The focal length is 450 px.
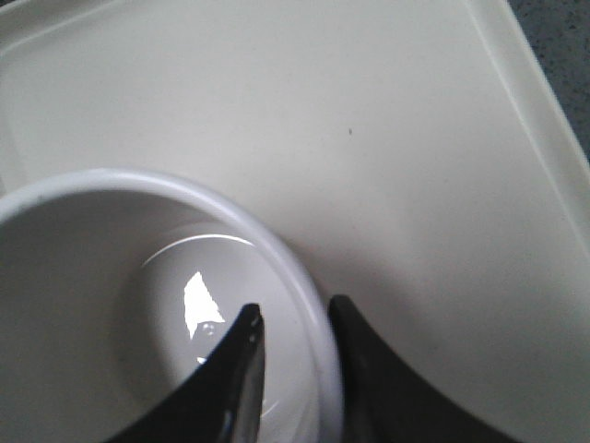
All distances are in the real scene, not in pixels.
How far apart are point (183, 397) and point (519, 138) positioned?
0.524 ft

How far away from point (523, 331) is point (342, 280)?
0.228 ft

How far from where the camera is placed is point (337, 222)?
0.591 ft

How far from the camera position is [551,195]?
0.175 metres

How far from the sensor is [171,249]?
0.560 ft

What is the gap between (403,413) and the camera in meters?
0.066

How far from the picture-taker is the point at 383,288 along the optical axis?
176 mm

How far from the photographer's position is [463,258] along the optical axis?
0.576 ft

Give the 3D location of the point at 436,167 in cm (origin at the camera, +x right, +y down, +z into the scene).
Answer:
(5.7, -1.7, 18.0)

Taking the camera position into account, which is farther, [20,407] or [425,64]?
[425,64]

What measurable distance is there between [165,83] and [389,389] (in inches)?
6.22

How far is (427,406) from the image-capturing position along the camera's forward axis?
6.8 cm

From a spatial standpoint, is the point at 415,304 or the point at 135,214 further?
the point at 415,304

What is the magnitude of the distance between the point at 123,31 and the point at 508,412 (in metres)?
0.214

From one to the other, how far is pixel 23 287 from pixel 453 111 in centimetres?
15.9

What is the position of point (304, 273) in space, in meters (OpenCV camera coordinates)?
(0.005, 0.025, 0.178)

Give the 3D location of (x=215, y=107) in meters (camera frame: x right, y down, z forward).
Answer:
(-0.032, -0.043, 0.188)

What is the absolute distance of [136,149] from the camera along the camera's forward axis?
0.188 m

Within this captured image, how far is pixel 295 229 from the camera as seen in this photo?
0.593ft

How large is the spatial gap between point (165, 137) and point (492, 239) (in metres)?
0.136

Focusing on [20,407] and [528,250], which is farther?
[528,250]
